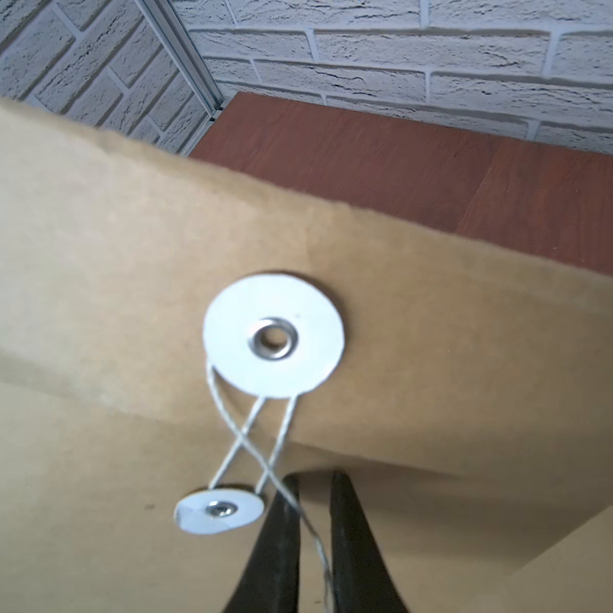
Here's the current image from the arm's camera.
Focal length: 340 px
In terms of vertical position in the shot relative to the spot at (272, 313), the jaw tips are further down.
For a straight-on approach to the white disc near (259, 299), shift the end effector 11 mm to the left and 62 mm up.
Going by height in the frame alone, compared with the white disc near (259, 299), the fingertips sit lower.
